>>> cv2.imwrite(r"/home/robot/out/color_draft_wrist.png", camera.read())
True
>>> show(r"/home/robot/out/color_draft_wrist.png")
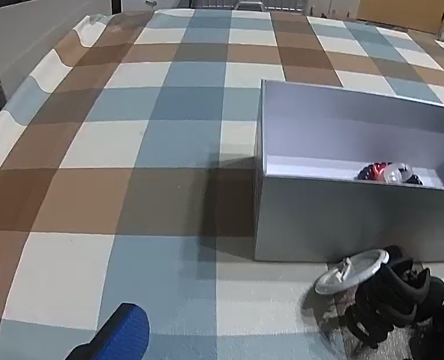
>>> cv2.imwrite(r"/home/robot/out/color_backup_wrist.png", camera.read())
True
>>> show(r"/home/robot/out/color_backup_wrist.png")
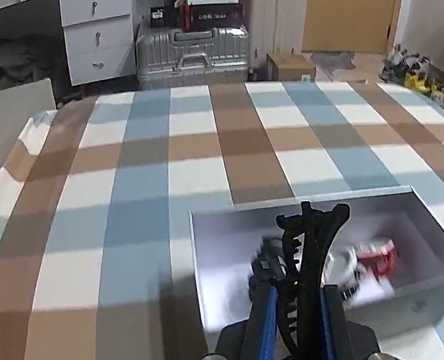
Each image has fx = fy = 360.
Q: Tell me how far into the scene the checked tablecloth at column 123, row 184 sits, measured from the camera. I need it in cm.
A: 38.7 centimetres
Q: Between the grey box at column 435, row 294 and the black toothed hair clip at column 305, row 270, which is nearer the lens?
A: The black toothed hair clip
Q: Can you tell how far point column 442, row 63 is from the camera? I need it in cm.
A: 186.0 centimetres
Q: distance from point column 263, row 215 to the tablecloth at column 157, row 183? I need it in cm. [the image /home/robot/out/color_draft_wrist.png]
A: 9.9 centimetres
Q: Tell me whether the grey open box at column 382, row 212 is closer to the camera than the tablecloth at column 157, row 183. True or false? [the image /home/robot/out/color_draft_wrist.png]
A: True
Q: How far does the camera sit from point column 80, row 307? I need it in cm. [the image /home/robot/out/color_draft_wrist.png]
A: 17.5 centimetres
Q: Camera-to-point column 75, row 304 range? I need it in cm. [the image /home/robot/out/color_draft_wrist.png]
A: 17.6 centimetres
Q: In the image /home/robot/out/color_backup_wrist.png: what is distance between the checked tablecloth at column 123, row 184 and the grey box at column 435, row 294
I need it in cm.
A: 32.2 centimetres
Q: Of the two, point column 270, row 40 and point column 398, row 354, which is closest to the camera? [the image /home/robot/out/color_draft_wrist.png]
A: Point column 398, row 354
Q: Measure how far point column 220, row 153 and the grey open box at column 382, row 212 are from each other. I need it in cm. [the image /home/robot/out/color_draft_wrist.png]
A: 13.8 centimetres
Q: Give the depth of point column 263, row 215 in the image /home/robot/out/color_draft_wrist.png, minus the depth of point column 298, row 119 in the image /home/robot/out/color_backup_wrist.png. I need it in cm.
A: -32.5 centimetres
